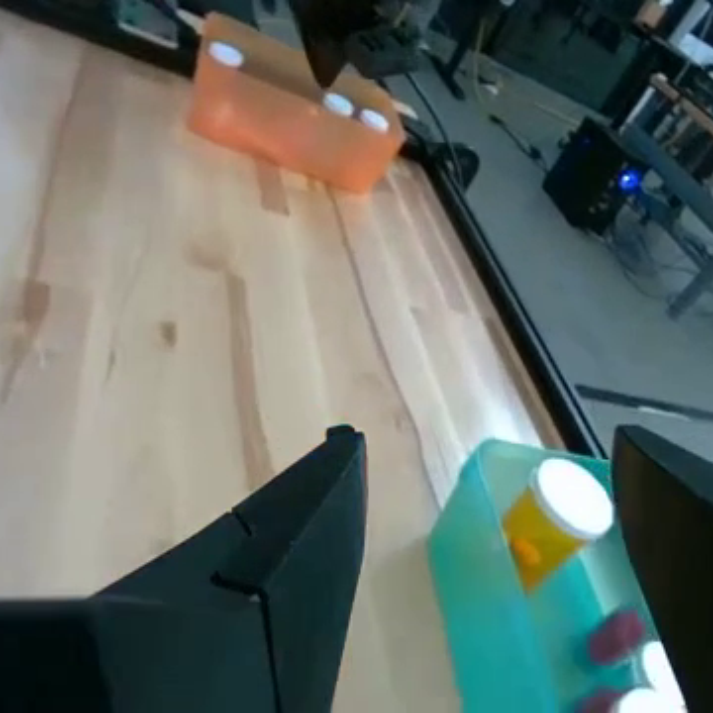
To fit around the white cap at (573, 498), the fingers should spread 4.6 centimeters.
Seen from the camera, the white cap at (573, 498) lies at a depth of 33.5 centimeters.
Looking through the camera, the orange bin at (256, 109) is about 53.0 centimeters away.
